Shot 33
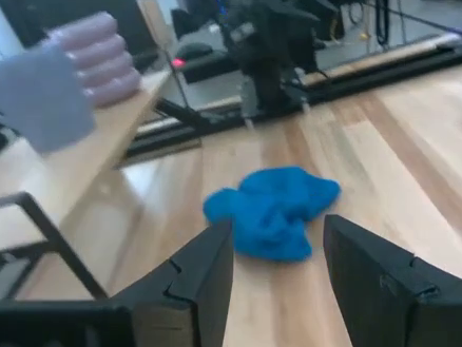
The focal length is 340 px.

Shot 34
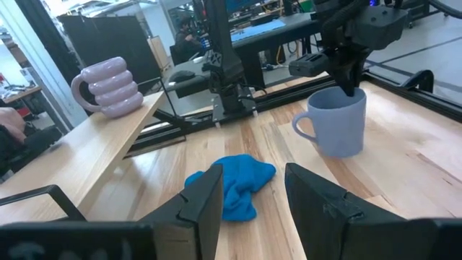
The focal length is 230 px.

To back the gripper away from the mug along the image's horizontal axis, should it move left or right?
left
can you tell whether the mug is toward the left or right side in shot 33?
left
